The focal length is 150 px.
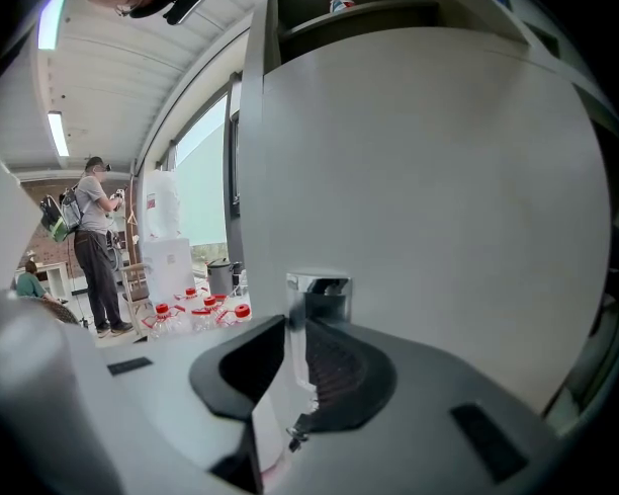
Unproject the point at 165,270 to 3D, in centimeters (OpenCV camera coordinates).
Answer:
(-93.2, 15.9, 75.6)

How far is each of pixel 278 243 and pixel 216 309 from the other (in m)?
0.74

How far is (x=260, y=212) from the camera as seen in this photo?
118 millimetres

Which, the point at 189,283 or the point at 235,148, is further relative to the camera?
the point at 235,148

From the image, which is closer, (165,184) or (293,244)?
(293,244)

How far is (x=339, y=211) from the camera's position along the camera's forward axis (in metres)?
0.10

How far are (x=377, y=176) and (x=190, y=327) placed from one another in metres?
0.88

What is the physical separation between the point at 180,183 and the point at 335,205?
102.21 inches

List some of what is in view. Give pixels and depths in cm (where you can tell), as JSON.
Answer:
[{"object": "chrome handle", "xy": [318, 289], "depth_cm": 10.1}, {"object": "door", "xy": [437, 189]}]

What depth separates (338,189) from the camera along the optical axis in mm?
102

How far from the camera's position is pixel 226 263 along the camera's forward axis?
3.186 ft

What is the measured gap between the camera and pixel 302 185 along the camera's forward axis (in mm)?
108

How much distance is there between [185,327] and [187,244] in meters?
0.61

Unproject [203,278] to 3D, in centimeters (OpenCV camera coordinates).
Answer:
(-110.4, 33.8, 138.9)

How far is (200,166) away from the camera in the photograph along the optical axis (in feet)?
4.62

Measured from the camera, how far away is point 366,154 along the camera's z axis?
9.5 cm

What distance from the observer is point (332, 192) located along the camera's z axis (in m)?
0.10

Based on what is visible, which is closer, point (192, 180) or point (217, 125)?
point (217, 125)
